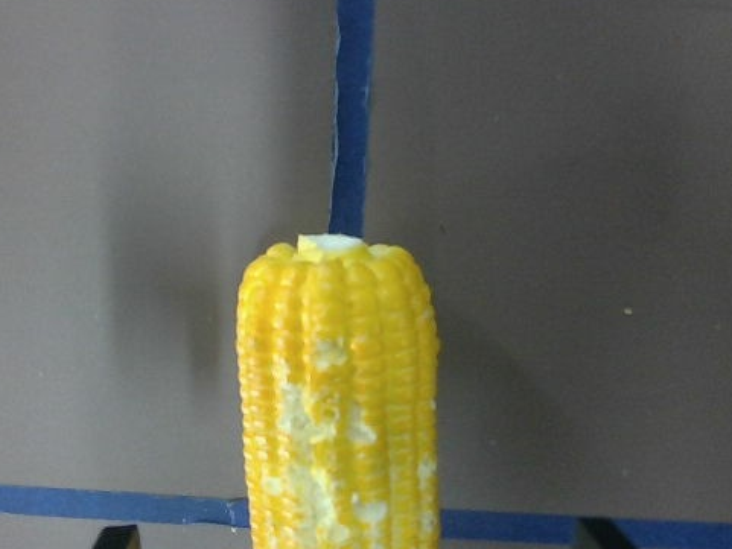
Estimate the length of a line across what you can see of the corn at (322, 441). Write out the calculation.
True span ≈ 4.8 cm
Edges: (244, 441), (436, 441)
Span in the image = 436 - 244 = 192 px
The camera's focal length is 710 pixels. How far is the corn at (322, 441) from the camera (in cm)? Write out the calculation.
Depth = focal length × true span / span in the image = 710 × 4.8 / 192 = 17.8 cm
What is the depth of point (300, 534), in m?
0.171
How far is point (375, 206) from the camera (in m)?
0.202
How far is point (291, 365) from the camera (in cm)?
16.3
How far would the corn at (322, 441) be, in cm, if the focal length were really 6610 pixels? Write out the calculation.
Depth = focal length × true span / span in the image = 6610 × 4.8 / 192 = 165.2 cm
